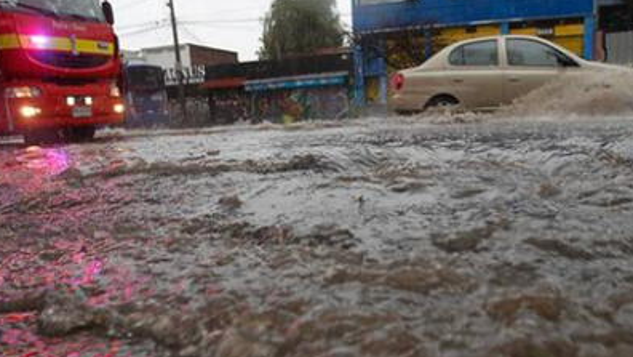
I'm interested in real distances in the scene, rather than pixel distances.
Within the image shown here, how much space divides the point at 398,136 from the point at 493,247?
3.92 metres

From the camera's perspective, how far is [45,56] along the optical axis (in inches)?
296

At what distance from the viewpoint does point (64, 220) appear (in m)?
2.50

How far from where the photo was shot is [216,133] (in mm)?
8589

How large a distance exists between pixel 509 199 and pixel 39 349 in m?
1.69

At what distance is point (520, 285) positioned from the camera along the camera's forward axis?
129 cm

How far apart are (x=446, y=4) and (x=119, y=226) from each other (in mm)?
22732

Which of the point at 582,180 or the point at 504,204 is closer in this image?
the point at 504,204

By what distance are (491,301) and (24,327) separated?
104 cm

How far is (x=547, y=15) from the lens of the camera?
2222cm

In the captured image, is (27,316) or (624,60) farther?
(624,60)

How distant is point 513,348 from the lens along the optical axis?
3.32 feet

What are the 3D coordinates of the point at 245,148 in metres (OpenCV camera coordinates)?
(-0.64, -0.27, 5.24)

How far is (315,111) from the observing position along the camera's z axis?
2297 cm

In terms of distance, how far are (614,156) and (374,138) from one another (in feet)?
7.81

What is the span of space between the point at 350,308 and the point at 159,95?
26.0 metres

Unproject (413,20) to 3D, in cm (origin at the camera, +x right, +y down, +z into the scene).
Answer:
(382, -626, 2327)

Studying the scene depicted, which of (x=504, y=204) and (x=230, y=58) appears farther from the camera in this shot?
(x=230, y=58)

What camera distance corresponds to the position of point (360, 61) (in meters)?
23.0

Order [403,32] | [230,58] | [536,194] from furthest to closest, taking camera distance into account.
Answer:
[230,58], [403,32], [536,194]

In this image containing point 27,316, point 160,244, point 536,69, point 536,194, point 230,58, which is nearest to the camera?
point 27,316

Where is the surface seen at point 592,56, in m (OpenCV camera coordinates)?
(9.95, -4.38, 21.30)

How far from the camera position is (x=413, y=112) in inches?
340
